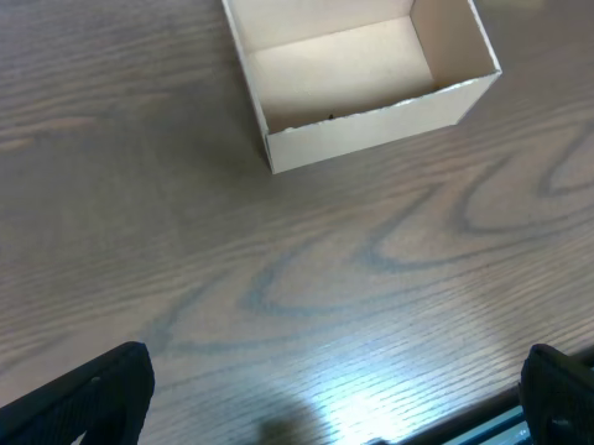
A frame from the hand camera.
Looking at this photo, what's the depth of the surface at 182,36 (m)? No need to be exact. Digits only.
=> 0.41
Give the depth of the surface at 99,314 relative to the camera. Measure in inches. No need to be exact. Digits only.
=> 14
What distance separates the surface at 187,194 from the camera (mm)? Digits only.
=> 385
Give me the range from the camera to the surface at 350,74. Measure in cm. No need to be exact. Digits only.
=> 40
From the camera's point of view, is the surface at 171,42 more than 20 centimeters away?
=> Yes.
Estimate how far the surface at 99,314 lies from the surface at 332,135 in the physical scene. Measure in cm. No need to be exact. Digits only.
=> 26
